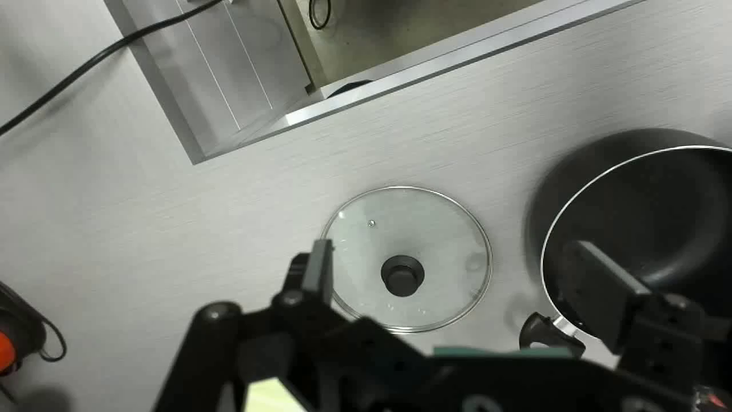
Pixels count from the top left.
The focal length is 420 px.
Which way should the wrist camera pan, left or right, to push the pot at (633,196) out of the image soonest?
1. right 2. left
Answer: 2
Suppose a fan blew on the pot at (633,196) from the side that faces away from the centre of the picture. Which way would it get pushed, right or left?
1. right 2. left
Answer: 2
